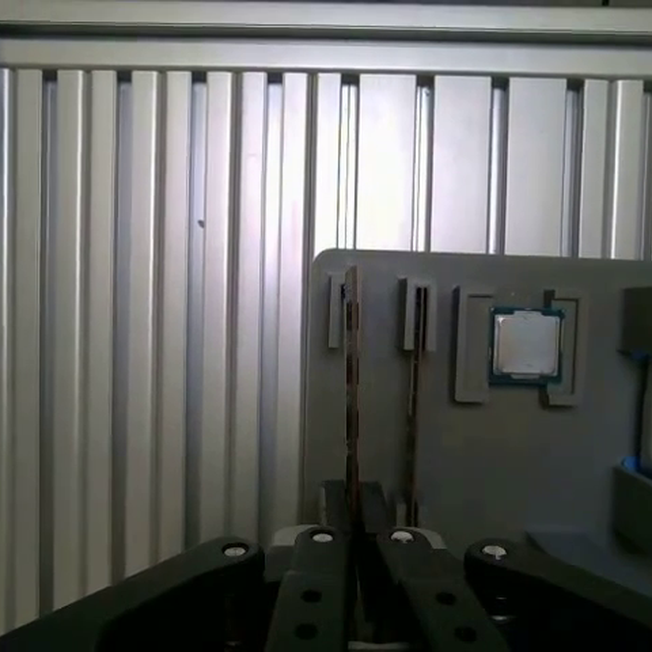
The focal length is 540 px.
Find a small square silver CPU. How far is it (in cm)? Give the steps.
Position in the image: (526, 336)
Edge pixels: (524, 379), (528, 310)
Size in the image = √((528 − 524)² + (379 − 310)²) = 69 px
Actual size ≈ 3.4 cm
Depth = focal length × actual size ÷ size in the image = 540 × 3.4 ÷ 69 = 26.6 cm
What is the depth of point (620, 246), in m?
0.278
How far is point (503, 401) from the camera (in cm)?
27.7
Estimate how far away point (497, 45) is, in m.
0.278
